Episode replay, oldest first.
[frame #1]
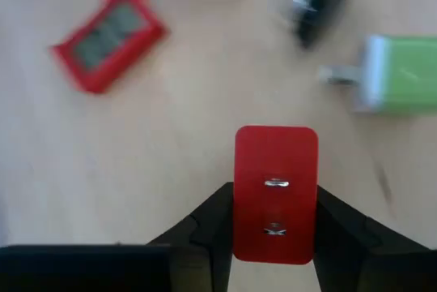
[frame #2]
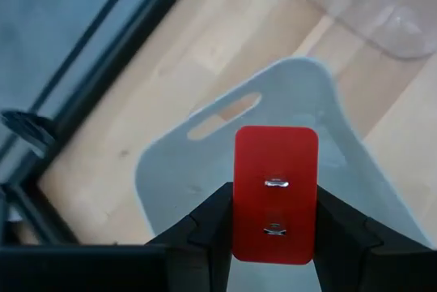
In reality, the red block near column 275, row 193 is 28mm wide.
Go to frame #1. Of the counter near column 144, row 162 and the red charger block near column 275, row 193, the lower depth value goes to the red charger block.
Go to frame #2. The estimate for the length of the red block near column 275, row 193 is 45mm.
